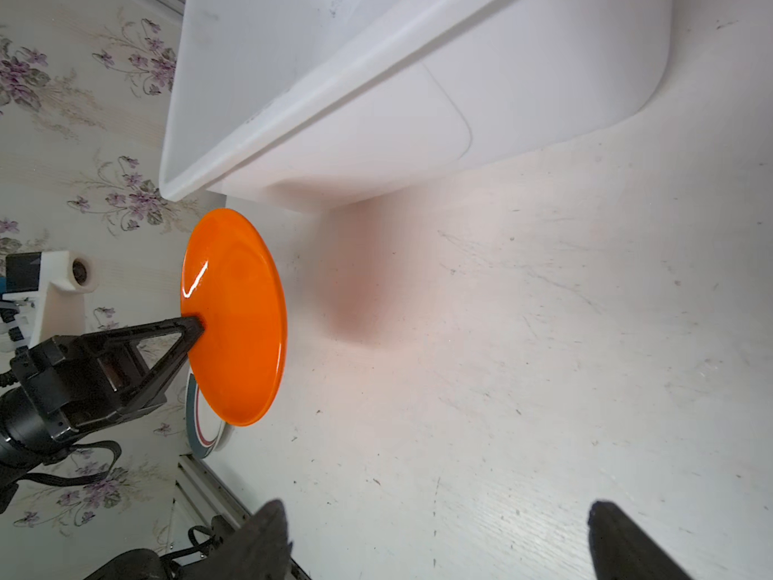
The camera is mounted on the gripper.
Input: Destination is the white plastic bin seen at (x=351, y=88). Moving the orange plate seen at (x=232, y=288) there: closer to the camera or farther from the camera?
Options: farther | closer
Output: closer
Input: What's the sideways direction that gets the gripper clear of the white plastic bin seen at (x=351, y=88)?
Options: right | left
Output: right
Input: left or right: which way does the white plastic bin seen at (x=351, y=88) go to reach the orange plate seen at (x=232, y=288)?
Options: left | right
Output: left
